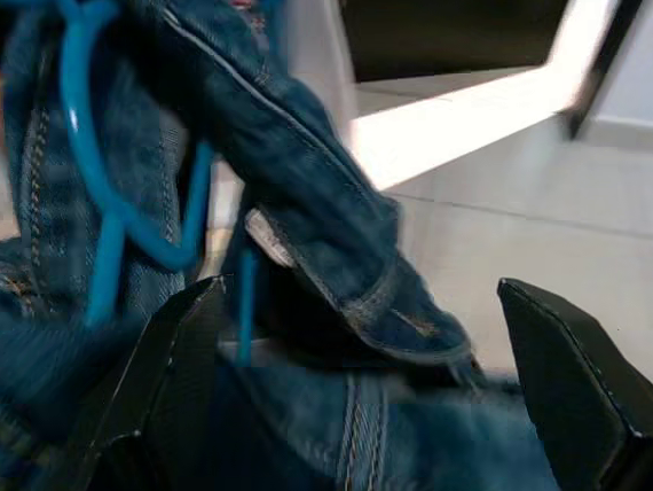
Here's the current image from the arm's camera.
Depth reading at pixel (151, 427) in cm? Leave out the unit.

6.9

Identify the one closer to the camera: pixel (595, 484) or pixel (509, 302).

pixel (595, 484)

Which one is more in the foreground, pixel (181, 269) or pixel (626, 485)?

pixel (626, 485)

